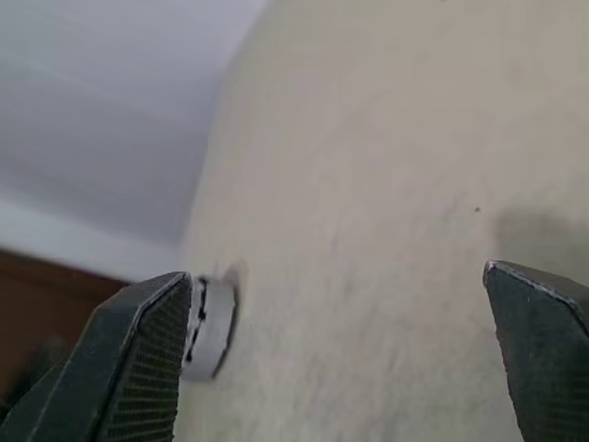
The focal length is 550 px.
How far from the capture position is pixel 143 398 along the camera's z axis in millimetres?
74

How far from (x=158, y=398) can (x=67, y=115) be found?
923 millimetres

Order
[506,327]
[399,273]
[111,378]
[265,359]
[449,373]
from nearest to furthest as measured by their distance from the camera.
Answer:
[111,378], [506,327], [449,373], [399,273], [265,359]

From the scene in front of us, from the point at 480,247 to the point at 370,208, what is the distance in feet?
0.302

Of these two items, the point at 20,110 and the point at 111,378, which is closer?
the point at 111,378

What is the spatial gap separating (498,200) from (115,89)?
83.1 centimetres

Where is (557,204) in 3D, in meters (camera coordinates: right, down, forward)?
(0.067, -0.004, 0.139)

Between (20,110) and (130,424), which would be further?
(20,110)

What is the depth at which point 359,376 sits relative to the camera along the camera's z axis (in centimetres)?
22.0

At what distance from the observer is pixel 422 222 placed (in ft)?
0.673

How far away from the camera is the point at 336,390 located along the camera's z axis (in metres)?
0.236

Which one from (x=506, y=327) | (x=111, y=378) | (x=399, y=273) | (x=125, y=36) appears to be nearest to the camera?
(x=111, y=378)

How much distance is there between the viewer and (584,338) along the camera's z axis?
71 millimetres

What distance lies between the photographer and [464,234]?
177 millimetres

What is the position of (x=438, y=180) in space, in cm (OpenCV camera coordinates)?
(5.3, -1.5, 20.3)

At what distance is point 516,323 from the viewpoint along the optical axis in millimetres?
93

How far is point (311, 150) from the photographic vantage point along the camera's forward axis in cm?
37.4

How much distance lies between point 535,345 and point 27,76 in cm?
95.4

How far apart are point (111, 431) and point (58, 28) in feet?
2.986

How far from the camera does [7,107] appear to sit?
899 mm

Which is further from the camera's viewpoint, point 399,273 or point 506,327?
point 399,273

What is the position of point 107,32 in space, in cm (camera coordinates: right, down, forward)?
(-28.8, -29.0, 84.3)

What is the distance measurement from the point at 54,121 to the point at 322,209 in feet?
2.433
